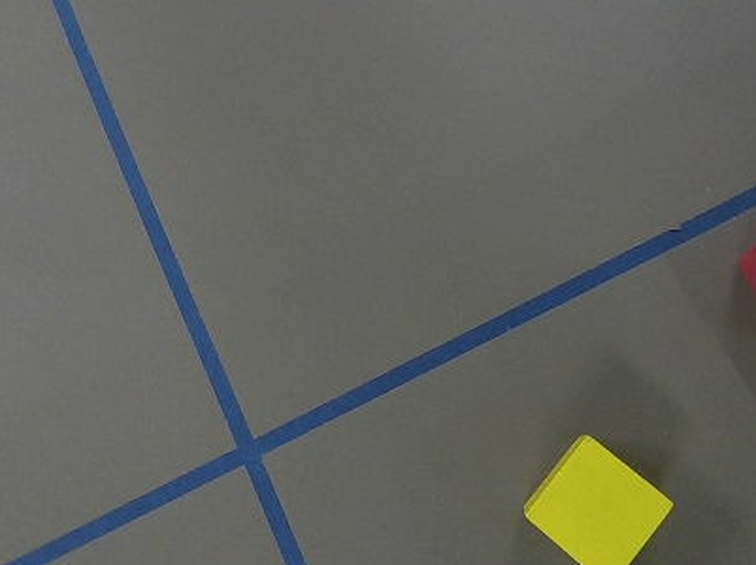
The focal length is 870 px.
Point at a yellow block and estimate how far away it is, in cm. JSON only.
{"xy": [594, 503], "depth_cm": 41.0}
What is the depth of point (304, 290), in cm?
50.5
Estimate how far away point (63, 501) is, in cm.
49.2
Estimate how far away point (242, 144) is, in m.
0.531
